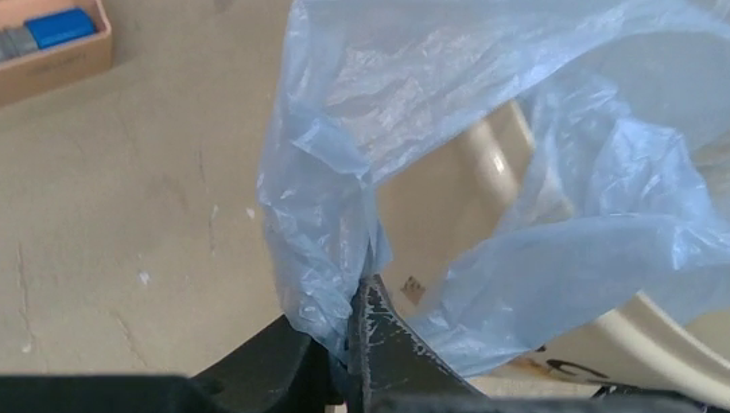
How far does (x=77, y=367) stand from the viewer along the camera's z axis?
0.30 metres

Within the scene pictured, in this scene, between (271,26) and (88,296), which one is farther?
(271,26)

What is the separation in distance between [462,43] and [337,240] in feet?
0.15

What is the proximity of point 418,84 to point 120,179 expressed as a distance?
0.27 m

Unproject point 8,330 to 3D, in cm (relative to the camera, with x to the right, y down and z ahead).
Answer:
(-17.8, 6.2, 29.5)

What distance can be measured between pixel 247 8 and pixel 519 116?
31.0cm

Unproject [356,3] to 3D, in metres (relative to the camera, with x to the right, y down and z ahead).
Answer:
(-0.002, -0.038, 0.107)

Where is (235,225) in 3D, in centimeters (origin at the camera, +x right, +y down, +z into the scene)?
(-7.8, 1.1, 35.1)

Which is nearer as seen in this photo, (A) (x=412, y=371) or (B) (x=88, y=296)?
(A) (x=412, y=371)

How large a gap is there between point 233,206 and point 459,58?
260 millimetres

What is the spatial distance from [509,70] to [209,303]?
10.24 inches

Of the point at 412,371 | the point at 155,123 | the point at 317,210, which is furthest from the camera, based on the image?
the point at 155,123

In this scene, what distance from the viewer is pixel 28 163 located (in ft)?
1.04

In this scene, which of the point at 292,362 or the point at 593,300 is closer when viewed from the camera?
the point at 292,362

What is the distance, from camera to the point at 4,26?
1.068 ft

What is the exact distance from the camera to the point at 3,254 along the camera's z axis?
11.90 inches

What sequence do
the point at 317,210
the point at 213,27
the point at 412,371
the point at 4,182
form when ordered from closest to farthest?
the point at 412,371 < the point at 317,210 < the point at 4,182 < the point at 213,27

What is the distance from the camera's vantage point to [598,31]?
131 mm

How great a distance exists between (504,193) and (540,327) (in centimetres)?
3.1

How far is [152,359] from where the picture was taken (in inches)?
12.44

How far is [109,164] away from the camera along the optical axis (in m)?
0.33

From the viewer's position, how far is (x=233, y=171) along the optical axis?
0.36m

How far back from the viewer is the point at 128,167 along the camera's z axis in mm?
337
